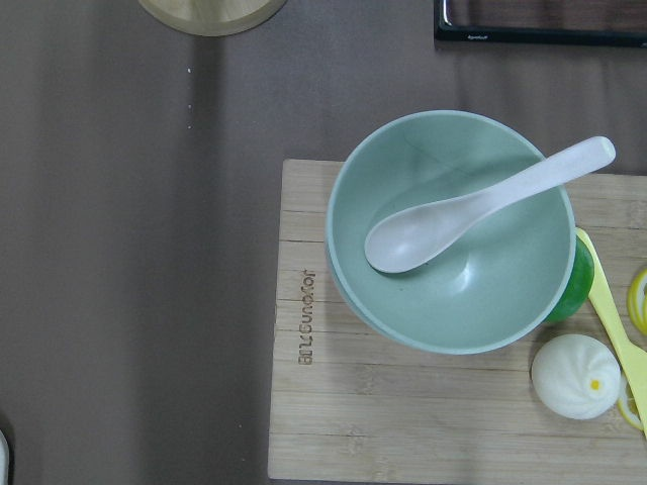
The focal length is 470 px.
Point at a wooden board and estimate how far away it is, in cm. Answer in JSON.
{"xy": [369, 408], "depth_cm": 35.0}
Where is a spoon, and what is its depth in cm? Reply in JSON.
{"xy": [405, 239], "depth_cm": 29.4}
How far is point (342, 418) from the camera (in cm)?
34.9
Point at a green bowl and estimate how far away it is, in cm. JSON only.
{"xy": [492, 287], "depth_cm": 29.2}
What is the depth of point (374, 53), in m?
0.381
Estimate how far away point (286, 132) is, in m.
0.373
